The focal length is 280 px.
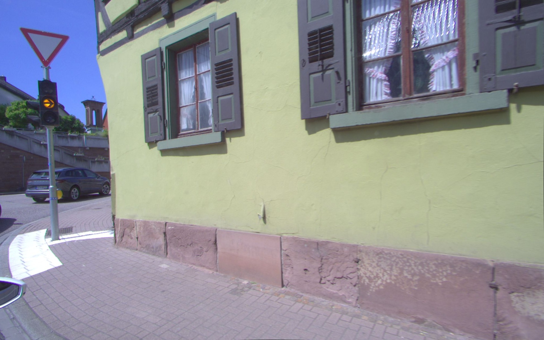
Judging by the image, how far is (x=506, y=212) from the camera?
213 centimetres

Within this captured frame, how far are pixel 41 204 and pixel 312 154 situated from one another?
554 inches

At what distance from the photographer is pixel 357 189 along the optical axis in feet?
9.00

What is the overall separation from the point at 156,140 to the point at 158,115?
38 cm

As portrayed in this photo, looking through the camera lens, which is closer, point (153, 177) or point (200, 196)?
point (200, 196)

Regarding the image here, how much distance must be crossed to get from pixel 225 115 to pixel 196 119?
1.41 m

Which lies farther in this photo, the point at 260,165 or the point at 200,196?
the point at 200,196

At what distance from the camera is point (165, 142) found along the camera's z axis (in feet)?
14.0

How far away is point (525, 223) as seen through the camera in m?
2.05

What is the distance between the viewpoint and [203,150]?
391cm

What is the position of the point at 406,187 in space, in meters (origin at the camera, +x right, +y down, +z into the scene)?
(1.21, 0.11, 2.51)

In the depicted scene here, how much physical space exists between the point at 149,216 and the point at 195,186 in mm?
1196

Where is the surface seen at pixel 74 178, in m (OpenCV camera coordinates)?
(-9.74, 0.17, 13.69)

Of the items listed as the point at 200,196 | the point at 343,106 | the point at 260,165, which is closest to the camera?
the point at 343,106

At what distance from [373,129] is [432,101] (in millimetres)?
535

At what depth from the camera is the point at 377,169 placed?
2648 millimetres

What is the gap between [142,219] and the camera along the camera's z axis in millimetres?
4722

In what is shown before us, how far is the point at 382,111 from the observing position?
8.25 ft

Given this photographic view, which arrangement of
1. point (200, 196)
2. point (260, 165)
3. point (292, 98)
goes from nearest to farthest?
point (292, 98)
point (260, 165)
point (200, 196)

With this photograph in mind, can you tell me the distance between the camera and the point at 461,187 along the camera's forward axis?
7.49ft

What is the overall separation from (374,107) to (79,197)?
16.5 m

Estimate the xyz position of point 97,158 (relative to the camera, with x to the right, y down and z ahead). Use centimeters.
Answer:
(-1804, -168, 2861)

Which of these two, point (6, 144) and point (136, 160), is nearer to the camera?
point (136, 160)
